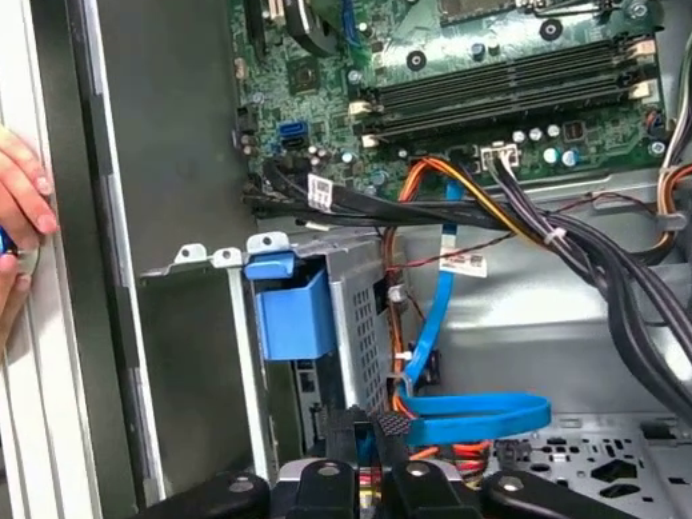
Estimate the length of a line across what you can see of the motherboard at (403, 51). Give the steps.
Real size ≈ 24.5 cm
Endpoints: (234, 51), (655, 51)
Apparent size = 655 - 234 = 421 px
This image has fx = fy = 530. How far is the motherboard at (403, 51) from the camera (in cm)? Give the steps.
Depth = focal length × real size / apparent size = 530 × 24.5 / 421 = 30.8 cm
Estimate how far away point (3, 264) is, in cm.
39.5
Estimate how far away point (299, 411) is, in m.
0.201
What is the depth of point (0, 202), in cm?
40.1
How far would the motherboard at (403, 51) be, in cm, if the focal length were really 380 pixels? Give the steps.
Depth = focal length × real size / apparent size = 380 × 24.5 / 421 = 22.1 cm
